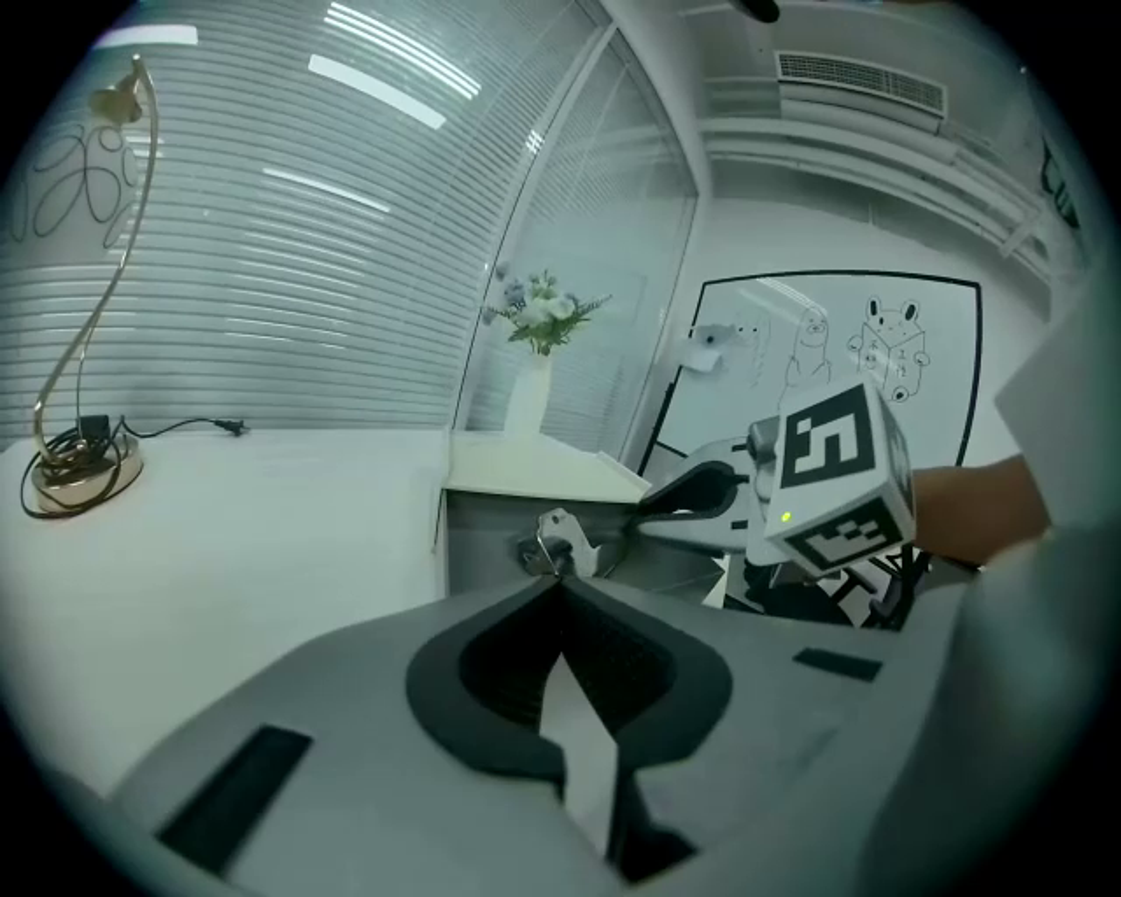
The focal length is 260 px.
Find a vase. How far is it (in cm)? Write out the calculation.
Location: (528, 407)
Edges: (520, 433), (540, 355)
Size in pixels = √((540 - 520)² + (433 - 355)²) = 81 px
True size ≈ 15.3 cm
Depth = focal length · true size / size in pixels = 260 · 15.3 / 81 = 49.1 cm
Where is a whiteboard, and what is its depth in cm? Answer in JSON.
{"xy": [780, 335], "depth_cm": 80.2}
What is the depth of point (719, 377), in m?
1.05
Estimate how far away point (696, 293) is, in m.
1.23
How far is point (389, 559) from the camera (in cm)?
19.7
